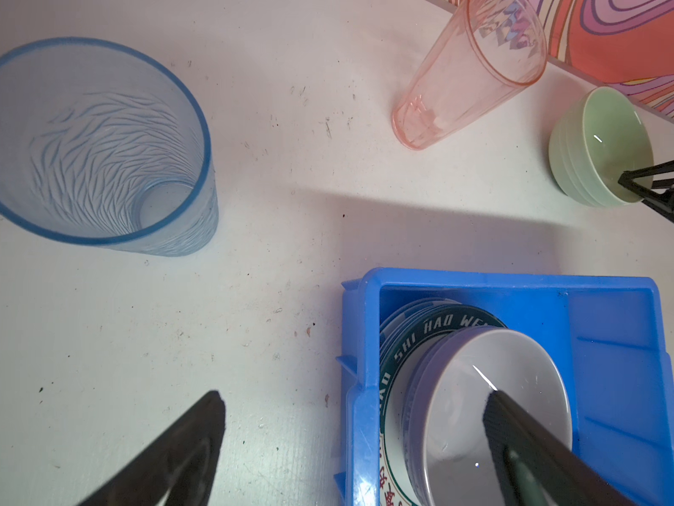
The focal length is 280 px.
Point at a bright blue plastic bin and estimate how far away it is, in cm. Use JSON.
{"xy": [594, 319], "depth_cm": 36.9}
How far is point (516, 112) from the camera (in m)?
0.418
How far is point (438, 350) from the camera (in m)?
0.223
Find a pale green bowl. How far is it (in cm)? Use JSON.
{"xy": [599, 138], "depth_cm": 45.0}
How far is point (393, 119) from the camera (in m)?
0.333
